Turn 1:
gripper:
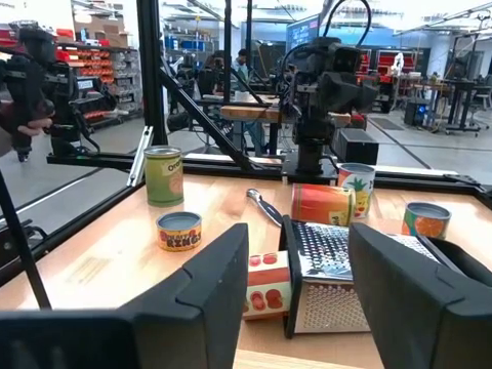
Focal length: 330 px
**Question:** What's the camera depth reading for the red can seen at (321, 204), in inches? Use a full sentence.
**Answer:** The distance between the lens and the red can seen at (321, 204) is 20.5 in.

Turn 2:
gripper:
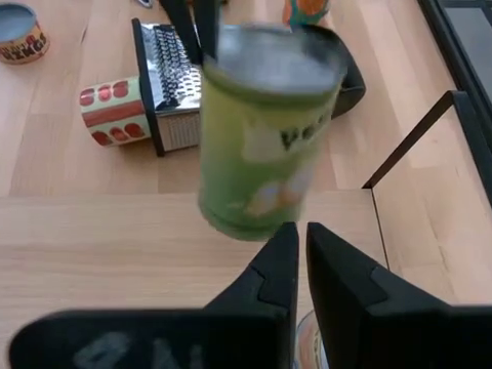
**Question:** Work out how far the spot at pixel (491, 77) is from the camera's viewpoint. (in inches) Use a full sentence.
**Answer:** Measured from the camera, the spot at pixel (491, 77) is 61.8 in away.

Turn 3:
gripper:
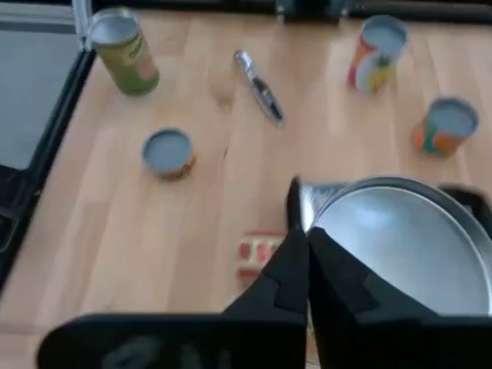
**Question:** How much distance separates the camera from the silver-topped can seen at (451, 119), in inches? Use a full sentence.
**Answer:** The camera's distance to the silver-topped can seen at (451, 119) comes out to 15.7 in.

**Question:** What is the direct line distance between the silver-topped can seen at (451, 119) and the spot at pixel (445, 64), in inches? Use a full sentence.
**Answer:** The 3D distance between the silver-topped can seen at (451, 119) and the spot at pixel (445, 64) comes to 6.5 in.

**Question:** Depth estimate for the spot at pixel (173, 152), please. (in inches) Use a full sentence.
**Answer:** Along the camera's viewing axis, the spot at pixel (173, 152) is 17.0 in out.

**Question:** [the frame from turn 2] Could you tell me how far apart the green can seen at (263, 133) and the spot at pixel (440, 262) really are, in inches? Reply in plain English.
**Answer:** Straight-line distance, the green can seen at (263, 133) to the spot at pixel (440, 262): 11.0 in.

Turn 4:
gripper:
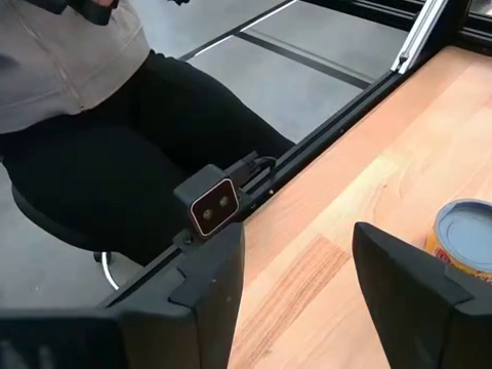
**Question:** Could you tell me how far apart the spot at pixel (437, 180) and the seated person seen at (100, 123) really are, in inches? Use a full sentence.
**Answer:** Taking depth into account, the spot at pixel (437, 180) and the seated person seen at (100, 123) are 21.0 in apart.

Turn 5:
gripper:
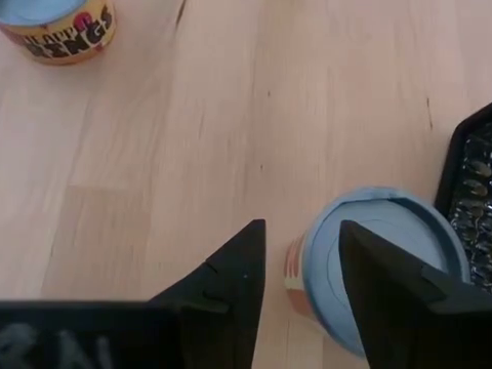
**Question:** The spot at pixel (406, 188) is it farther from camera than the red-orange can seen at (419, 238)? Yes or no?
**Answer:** Yes.

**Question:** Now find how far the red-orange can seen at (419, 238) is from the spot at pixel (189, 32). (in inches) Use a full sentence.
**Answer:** Measured point to point, the spot at pixel (189, 32) and the red-orange can seen at (419, 238) are 7.2 in apart.

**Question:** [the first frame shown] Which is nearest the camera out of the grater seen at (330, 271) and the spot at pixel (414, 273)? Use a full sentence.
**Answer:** Of the spot at pixel (414, 273) and the grater seen at (330, 271), the one nearer the lens is the spot at pixel (414, 273).

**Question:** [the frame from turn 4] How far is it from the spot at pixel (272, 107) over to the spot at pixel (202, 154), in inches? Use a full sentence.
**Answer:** The estimated distance from the spot at pixel (202, 154) to the spot at pixel (272, 107) is 41.7 in.

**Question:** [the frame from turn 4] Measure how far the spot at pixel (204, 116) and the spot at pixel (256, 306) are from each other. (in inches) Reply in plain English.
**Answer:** Straight-line distance, the spot at pixel (204, 116) to the spot at pixel (256, 306): 17.5 in.

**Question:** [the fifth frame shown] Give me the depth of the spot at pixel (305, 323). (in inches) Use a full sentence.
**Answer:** The spot at pixel (305, 323) is at a depth of 6.6 in.

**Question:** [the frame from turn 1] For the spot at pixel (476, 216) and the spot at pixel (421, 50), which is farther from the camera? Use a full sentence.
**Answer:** In terms of distance to the camera, between the spot at pixel (476, 216) and the spot at pixel (421, 50) the larger belongs to the spot at pixel (421, 50).

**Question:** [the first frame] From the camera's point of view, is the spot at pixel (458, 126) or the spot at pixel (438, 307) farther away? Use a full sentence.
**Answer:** From the camera's viewpoint, the farther of the spot at pixel (438, 307) and the spot at pixel (458, 126) is the spot at pixel (458, 126).

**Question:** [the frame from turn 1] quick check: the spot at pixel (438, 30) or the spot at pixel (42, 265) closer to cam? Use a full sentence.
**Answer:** For the spot at pixel (438, 30) versus the spot at pixel (42, 265), closer to the camera is the spot at pixel (42, 265).

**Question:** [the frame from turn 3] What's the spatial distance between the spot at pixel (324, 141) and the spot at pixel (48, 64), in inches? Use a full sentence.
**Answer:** The spot at pixel (48, 64) lies at a distance from the spot at pixel (324, 141) of about 61.8 in.

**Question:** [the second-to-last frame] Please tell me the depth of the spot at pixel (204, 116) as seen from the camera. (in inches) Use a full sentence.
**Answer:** The distance between the lens and the spot at pixel (204, 116) is 25.0 in.

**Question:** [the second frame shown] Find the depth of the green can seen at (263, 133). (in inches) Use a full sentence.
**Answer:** The distance from the camera to the green can seen at (263, 133) is 5.7 in.

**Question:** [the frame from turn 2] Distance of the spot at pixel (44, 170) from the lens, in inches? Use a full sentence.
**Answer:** The spot at pixel (44, 170) has a depth from the camera of 13.9 in.

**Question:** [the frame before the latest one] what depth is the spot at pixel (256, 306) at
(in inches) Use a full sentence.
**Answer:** The z-distance from the camera to the spot at pixel (256, 306) is 10.3 in.

